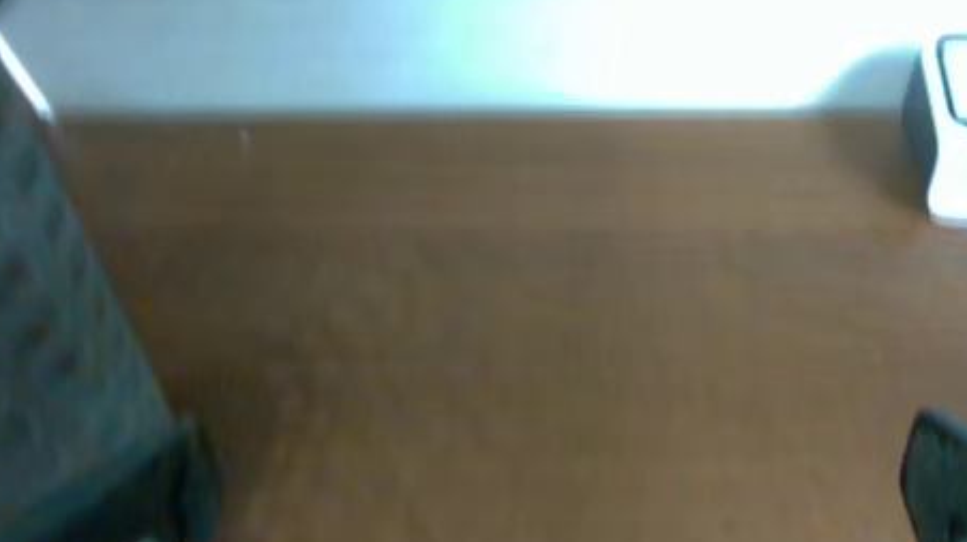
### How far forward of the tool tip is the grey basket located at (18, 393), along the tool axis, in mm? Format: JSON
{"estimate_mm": 118}

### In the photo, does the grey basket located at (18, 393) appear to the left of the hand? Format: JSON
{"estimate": true}

